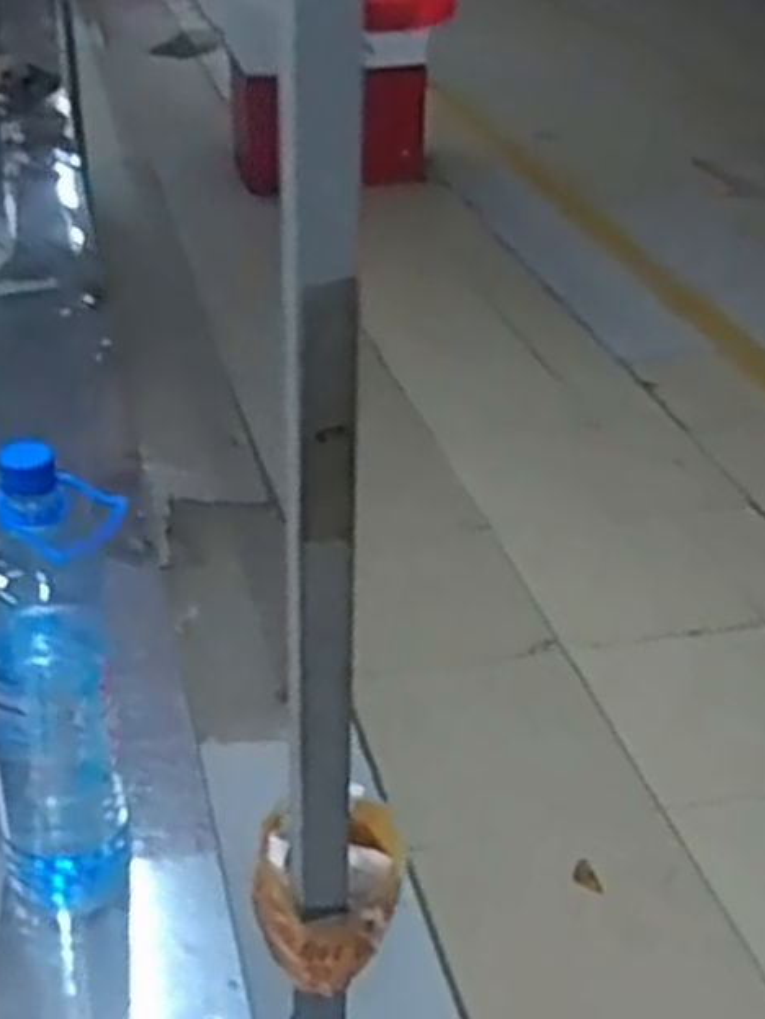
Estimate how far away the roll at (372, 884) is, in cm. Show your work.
Edge pixels: (351, 794), (350, 985)
Actual size ~ 12.5 cm
Apparent size = sqrt((351 - 350)**2 + (985 - 794)**2) = 191 px
Focal length ~ 1300 px
Distance = focal length * actual size / apparent size = 1300 * 12.5 / 191 = 85.1 cm
